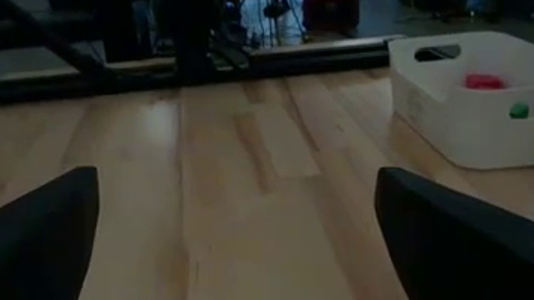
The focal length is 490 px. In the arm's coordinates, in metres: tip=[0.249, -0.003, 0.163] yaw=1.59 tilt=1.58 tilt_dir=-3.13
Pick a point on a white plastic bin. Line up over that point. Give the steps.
White plastic bin: pixel (459, 116)
Going straight down, the gripper lands: below the picture
Gap right in the picture ~ 0.216 m
Gap up in the picture ~ 0.313 m
Picture right, in the arm's axes = (cos(yaw), sin(yaw)) = (cos(1.59), sin(1.59)) = (-0.019, 1.000)
Picture up, in the arm's axes = (-sin(yaw), cos(yaw)) = (-1.000, -0.019)
Move = gap right * picture right + gap up * picture up = 0.216 * (-0.019, 1.000) + 0.313 * (-1.000, -0.019) = (-0.317, 0.210) m
Target = tip + move = (0.249, -0.003) + (-0.317, 0.210) = (-0.068, 0.207) m
Distance to move = sqrt((-0.317)**2 + 0.210**2) = 0.380 m
Already lined up (within 0.02 m)? 0.380 >= 0.02, so no
